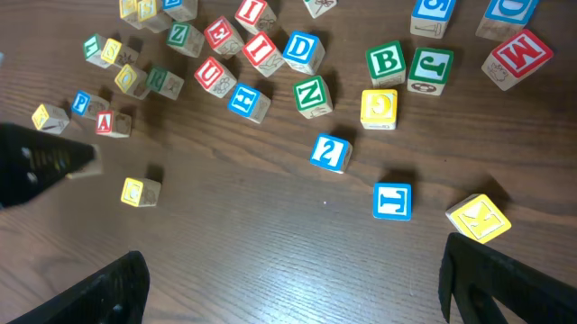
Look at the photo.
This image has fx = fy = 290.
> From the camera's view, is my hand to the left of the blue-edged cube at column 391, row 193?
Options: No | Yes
Yes
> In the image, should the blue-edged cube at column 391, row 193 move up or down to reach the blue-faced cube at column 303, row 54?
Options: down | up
up
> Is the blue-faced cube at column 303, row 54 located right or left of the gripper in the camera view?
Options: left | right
right
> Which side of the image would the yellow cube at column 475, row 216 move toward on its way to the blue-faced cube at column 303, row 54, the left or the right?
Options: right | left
left
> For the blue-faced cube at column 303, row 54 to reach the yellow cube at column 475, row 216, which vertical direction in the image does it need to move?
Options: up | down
down
